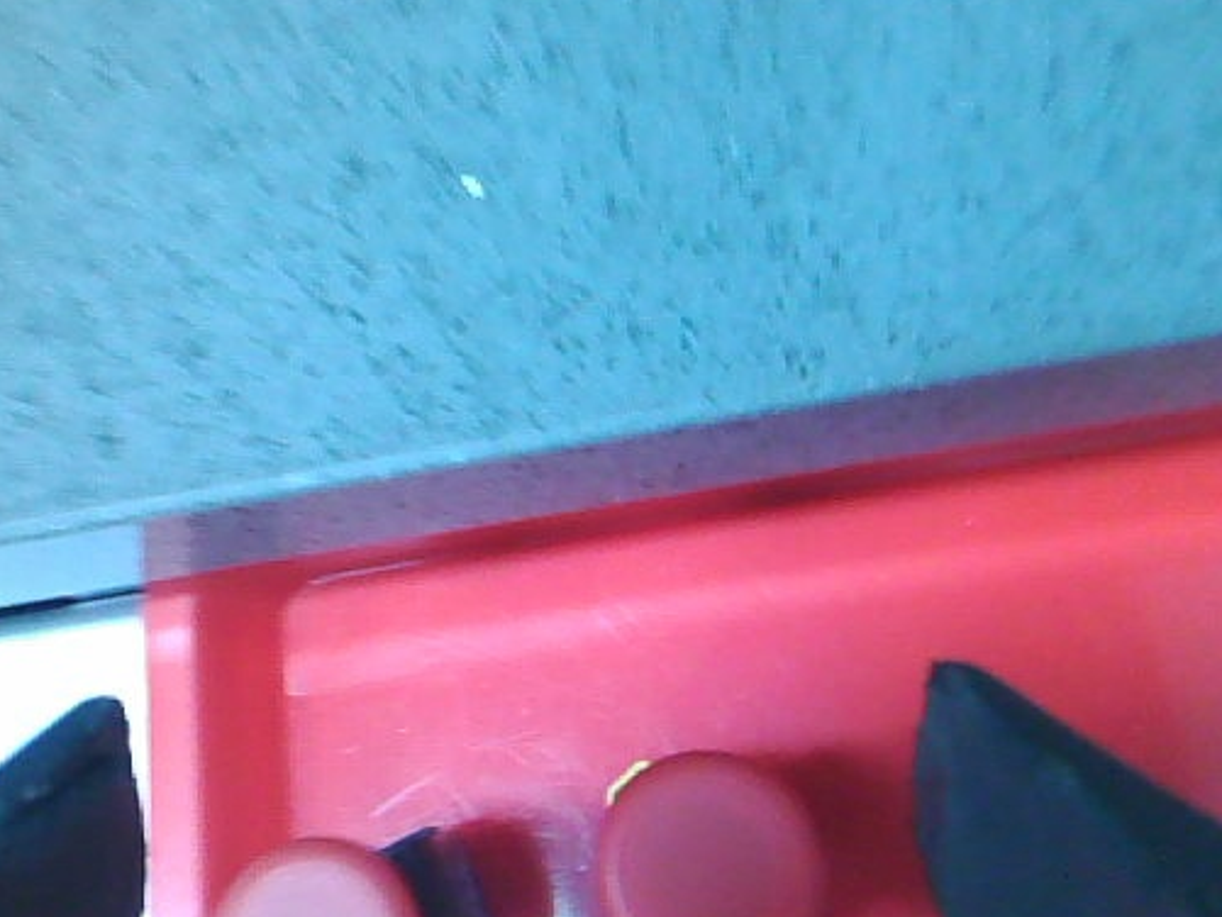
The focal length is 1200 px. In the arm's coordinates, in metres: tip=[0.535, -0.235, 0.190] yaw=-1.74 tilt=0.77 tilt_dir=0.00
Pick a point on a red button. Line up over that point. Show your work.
Red button: pixel (708, 849)
Going straight down, the gripper lands at: (631, 842)
Offset right in the image ≈ 0.012 m
Offset up in the image ≈ -0.002 m
Image right, in the arm's axes = (cos(yaw), sin(yaw)) = (cos(-1.74), sin(-1.74)) = (-0.168, -0.986)
Image up, in the arm's axes = (-sin(yaw), cos(yaw)) = (0.986, -0.168)
Move = offset right * image right + offset up * image up = 0.012 * (-0.168, -0.986) + (-0.002) * (0.986, -0.168) = (-0.004, -0.011) m
New position = tip + move = (0.535, -0.235) + (-0.004, -0.011) = (0.531, -0.246) m
Length of the move = sqrt((-0.004)^2 + (-0.011)^2) = 0.012 m
Lined up to begin with (within 0.02 m)? 0.012 < 0.02, so yes
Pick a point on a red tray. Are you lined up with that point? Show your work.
Red tray: pixel (469, 679)
Going straight down, the gripper lands at: (631, 842)
Offset right in the image ≈ -0.043 m
Offset up in the image ≈ 0.042 m
Image right, in the arm's axes = (cos(yaw), sin(yaw)) = (cos(-1.74), sin(-1.74)) = (-0.168, -0.986)
Image up, in the arm's axes = (-sin(yaw), cos(yaw)) = (0.986, -0.168)
Move = offset right * image right + offset up * image up = -0.043 * (-0.168, -0.986) + 0.042 * (0.986, -0.168) = (0.049, 0.035) m
New position = tip + move = (0.535, -0.235) + (0.049, 0.035) = (0.584, -0.200) m
Length of the move = sqrt(0.049^2 + 0.035^2) = 0.060 m
Lined up (within 0.02 m)? 0.060 >= 0.02, so no
